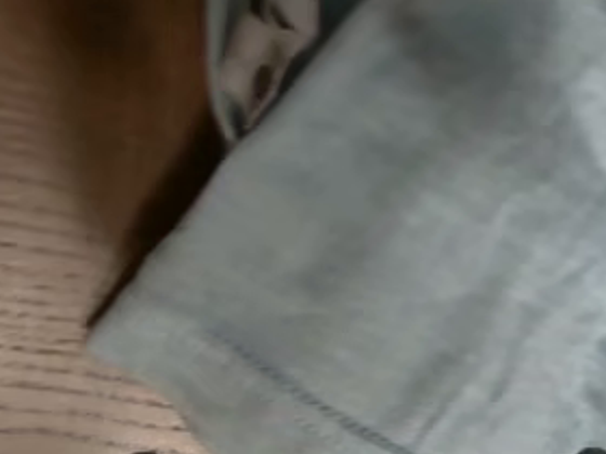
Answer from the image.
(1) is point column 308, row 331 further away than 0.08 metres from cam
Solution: Yes.
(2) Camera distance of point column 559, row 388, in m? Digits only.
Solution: 0.179
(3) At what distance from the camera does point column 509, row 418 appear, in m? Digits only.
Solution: 0.181
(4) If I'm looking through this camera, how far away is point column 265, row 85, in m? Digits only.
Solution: 0.158
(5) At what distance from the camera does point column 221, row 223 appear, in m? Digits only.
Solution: 0.164
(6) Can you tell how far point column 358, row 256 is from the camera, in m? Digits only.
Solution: 0.173
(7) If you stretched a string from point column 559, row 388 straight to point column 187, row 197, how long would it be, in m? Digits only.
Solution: 0.107
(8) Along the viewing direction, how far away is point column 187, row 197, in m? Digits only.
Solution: 0.161
